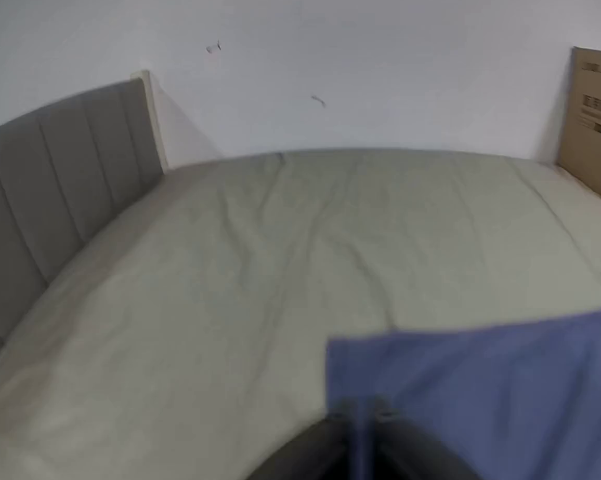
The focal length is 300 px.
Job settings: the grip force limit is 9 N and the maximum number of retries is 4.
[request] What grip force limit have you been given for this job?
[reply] The grip force limit is 9 N.
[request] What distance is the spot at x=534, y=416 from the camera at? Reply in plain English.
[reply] Seen from the camera, the spot at x=534, y=416 lies at a depth of 16.9 cm.
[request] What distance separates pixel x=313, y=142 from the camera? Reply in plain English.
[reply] Measured from the camera, pixel x=313, y=142 is 97.8 cm away.
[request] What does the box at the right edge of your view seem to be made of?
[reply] It seems to be made of brown cardboard.
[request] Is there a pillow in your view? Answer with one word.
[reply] No
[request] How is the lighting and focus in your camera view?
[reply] Dim and somewhat blurry.
